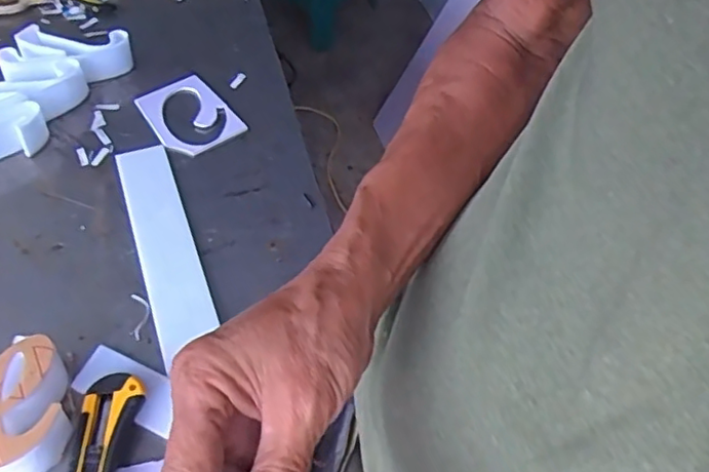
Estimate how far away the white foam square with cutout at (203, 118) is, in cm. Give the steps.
Edge pixels: (135, 99), (248, 128)
Physical size ≈ 12.8 cm
Size in pixels = √((248 − 135)² + (128 − 99)²) = 117 px
Focal length ≈ 640 px
Depth = focal length × physical size ÷ size in pixels = 640 × 12.8 ÷ 117 = 70.0 cm
